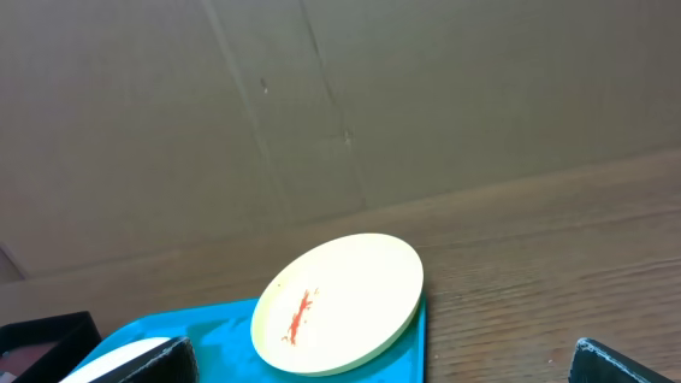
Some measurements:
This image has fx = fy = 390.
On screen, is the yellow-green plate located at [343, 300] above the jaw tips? Yes.
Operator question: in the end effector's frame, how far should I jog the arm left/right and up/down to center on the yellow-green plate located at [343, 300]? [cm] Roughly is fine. It's 4 centimetres left and 19 centimetres down in the gripper's frame.
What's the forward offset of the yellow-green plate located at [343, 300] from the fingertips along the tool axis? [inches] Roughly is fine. Still 11 inches.
